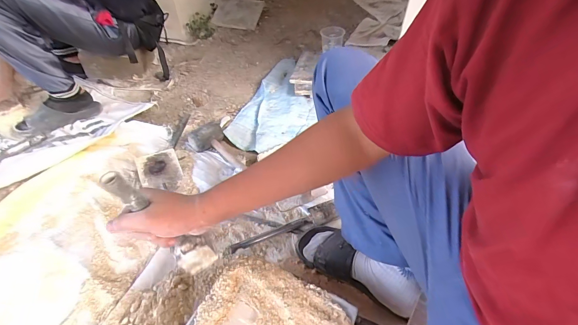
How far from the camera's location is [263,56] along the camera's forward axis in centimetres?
129.2

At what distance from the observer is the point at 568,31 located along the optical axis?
0.501 ft

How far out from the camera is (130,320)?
568 mm

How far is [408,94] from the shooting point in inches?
11.18

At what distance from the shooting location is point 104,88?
1127mm

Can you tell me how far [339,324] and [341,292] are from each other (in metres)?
0.157

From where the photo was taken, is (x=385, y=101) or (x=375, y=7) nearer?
(x=385, y=101)

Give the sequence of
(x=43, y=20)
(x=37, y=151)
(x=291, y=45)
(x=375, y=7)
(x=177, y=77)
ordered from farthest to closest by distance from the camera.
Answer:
(x=375, y=7)
(x=291, y=45)
(x=177, y=77)
(x=37, y=151)
(x=43, y=20)

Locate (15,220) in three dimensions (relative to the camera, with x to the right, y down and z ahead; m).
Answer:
(-0.691, 0.148, 0.736)

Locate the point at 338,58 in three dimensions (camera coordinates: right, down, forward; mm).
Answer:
(91, -191, 532)

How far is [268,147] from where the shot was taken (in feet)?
3.050

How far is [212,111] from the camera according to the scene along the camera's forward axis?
1.050 metres

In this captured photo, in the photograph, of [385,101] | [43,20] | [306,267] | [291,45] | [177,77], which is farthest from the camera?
[291,45]

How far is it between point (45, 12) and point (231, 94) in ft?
1.848

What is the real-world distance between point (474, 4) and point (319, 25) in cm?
182.4

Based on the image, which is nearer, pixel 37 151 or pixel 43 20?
pixel 43 20

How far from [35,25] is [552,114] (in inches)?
42.08

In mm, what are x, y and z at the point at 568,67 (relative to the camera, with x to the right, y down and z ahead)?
(152, -52, 158)

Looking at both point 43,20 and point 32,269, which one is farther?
point 43,20

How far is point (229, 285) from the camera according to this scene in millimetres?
507

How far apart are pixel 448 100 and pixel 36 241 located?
90.8 cm

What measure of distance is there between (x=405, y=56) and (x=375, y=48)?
1.165 m

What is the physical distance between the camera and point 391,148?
0.349m
